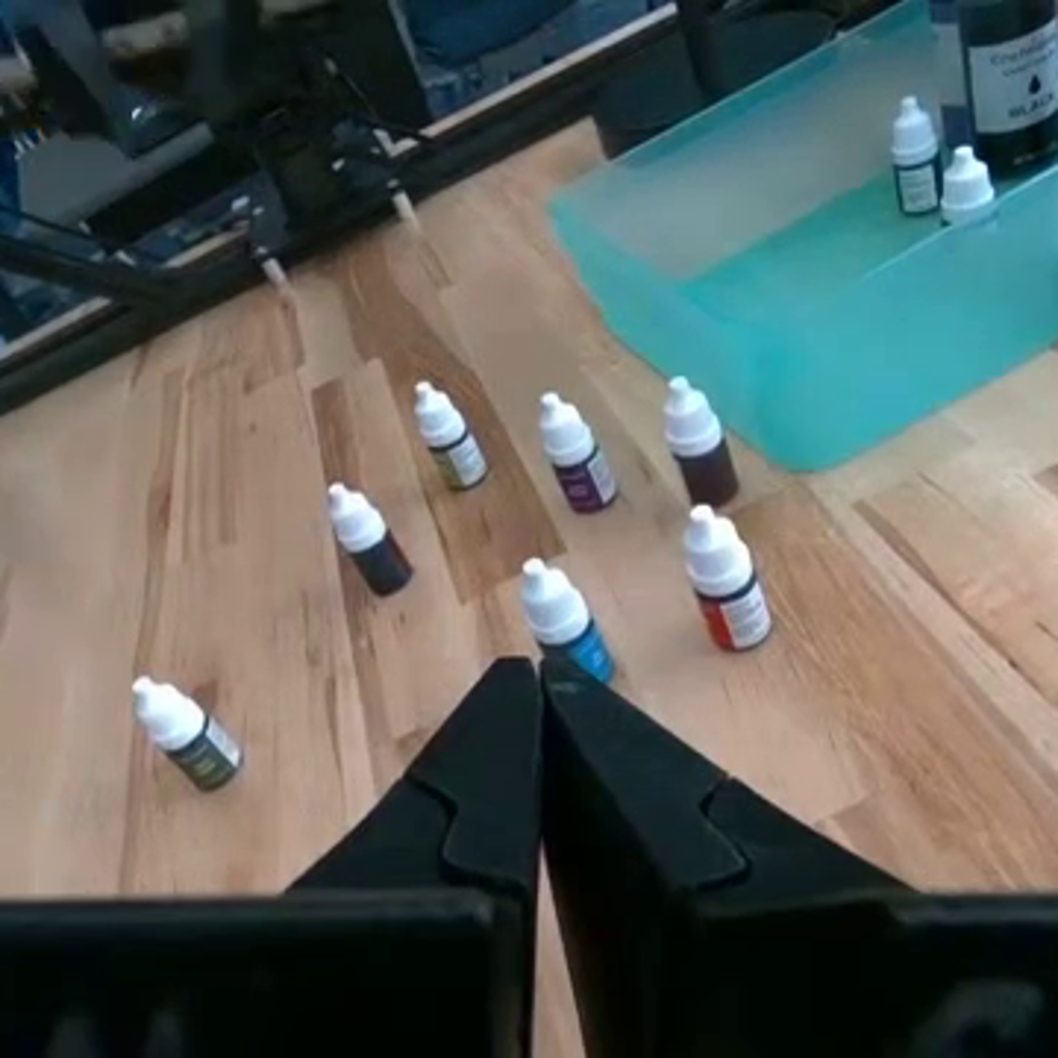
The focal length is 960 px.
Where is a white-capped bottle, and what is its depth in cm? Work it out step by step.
Pixel: (448, 436)
Opposite edges: (418, 383), (473, 484)
Apparent span = √((473 - 418)² + (484 - 383)²) = 115 px
True span ≈ 4.8 cm
Distance = focal length × true span / apparent span = 960 × 4.8 / 115 = 40.1 cm
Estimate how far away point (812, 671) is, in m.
0.270
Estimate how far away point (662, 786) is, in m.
0.072
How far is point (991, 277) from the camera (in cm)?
31.3
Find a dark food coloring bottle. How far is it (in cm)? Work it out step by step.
Pixel: (368, 545)
Opposite edges: (334, 487), (396, 590)
Apparent span = √((396 - 334)² + (590 - 487)²) = 120 px
True span ≈ 4.7 cm
Distance = focal length × true span / apparent span = 960 × 4.7 / 120 = 37.6 cm
